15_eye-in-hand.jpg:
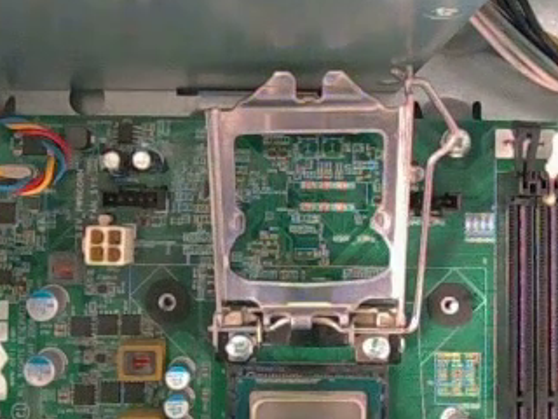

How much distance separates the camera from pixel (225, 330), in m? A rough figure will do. 0.18 m.
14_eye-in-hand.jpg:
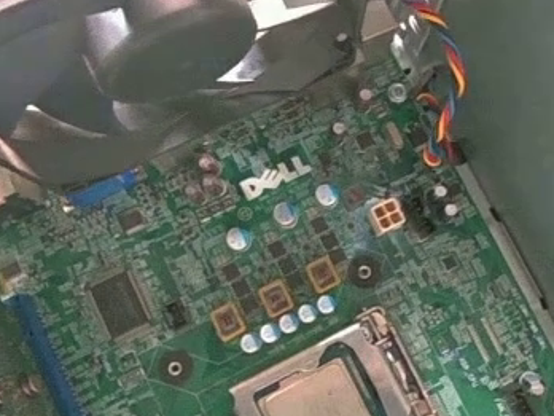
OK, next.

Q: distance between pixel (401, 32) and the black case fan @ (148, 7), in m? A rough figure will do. 0.15 m.
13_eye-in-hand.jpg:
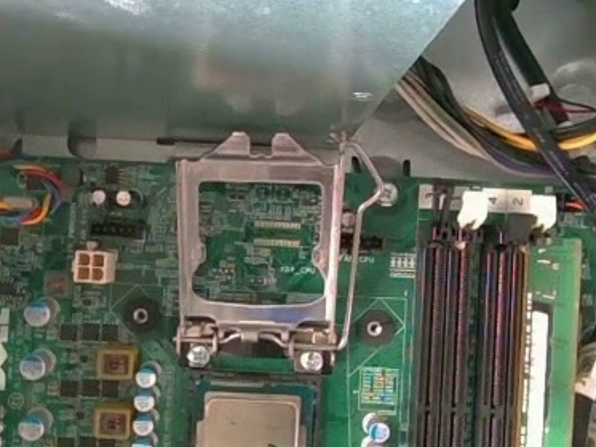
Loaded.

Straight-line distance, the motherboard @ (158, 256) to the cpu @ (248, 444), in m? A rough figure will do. 0.07 m.
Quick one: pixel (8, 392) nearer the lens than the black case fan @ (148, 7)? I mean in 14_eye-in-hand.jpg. No.
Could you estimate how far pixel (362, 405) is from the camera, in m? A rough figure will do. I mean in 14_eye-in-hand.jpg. 0.22 m.
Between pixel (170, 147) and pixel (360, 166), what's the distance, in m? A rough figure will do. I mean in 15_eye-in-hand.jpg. 0.05 m.
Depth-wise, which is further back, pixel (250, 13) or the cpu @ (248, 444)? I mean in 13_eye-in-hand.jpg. The cpu @ (248, 444).
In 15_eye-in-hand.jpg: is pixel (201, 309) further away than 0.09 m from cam Yes.
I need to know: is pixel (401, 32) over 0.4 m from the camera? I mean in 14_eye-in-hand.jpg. No.
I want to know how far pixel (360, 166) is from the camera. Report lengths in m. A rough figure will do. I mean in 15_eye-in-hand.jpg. 0.19 m.
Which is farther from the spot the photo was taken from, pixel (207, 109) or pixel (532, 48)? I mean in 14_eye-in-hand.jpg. Pixel (207, 109).
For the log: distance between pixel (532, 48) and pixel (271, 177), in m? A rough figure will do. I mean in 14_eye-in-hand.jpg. 0.11 m.
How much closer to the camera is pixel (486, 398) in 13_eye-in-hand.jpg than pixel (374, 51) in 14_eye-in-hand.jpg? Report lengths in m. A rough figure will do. 0.03 m.
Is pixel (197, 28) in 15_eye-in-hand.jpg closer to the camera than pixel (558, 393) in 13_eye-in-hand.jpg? Yes.
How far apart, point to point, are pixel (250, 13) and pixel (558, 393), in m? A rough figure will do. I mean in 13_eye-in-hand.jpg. 0.14 m.
